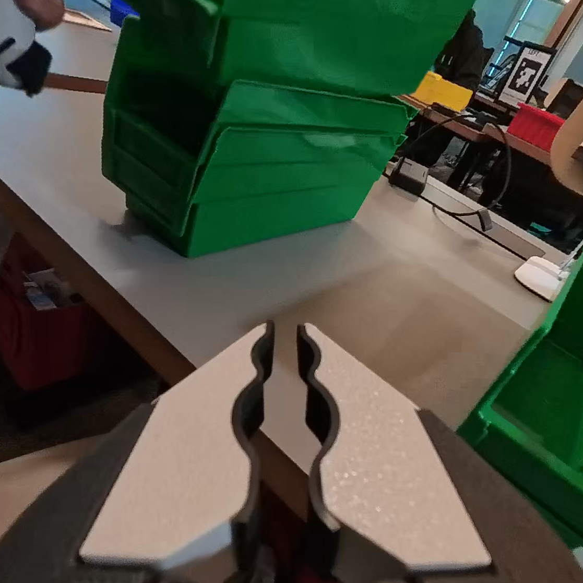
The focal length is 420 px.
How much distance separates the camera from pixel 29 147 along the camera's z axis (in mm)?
401

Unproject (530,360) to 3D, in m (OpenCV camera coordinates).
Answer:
(0.226, 0.071, 0.394)

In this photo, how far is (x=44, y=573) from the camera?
5.5 cm

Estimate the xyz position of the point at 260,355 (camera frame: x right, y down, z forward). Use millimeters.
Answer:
(-9, 20, 116)

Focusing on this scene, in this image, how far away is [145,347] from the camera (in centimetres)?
26.9

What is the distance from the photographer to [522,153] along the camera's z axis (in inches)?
69.32

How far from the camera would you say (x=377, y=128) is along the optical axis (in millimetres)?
423

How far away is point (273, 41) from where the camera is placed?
27.4 centimetres

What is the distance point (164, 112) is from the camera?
13.05 inches

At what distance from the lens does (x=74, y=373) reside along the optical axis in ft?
3.306

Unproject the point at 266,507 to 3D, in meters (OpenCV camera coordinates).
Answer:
(-0.015, 0.131, 0.231)

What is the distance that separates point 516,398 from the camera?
13.08 inches
